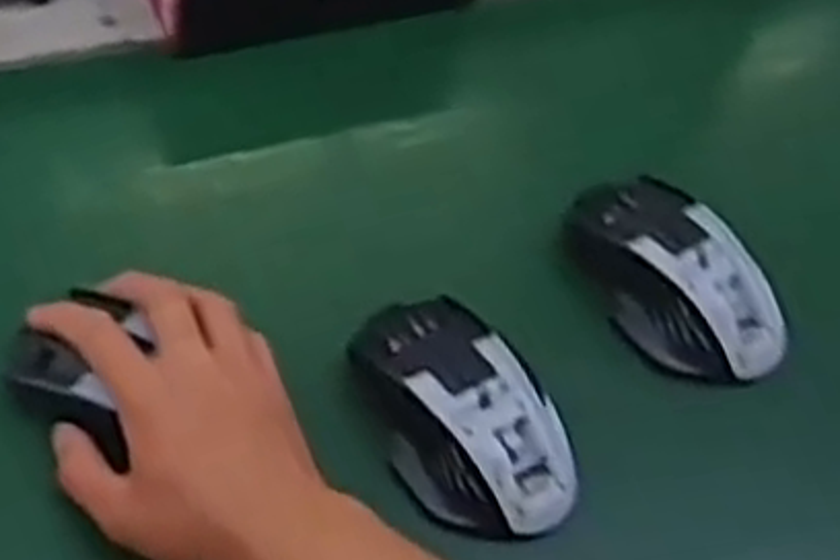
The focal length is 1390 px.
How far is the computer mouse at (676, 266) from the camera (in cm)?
66.1
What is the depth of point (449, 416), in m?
0.587
